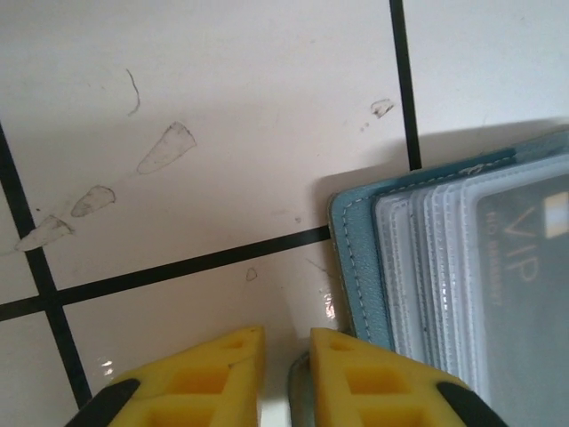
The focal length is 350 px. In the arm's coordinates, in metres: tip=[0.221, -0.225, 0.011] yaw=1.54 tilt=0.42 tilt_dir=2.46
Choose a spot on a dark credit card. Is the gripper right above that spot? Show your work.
Dark credit card: at (524, 268)
Going straight down, the gripper lands at: (283, 335)
Error right in the picture ~ 0.061 m
Error up in the picture ~ 0.020 m
Picture right, in the arm's axes = (cos(yaw), sin(yaw)) = (cos(1.54), sin(1.54)) = (0.031, 1.000)
Picture up, in the arm's axes = (-sin(yaw), cos(yaw)) = (-1.000, 0.031)
Move = error right * picture right + error up * picture up = 0.061 * (0.031, 1.000) + 0.020 * (-1.000, 0.031) = (-0.018, 0.062) m
Target = tip + move = (0.221, -0.225) + (-0.018, 0.062) = (0.203, -0.163) m
Length of the move = sqrt((-0.018)**2 + 0.062**2) = 0.065 m
Lined up (within 0.02 m)? 0.065 >= 0.02, so no
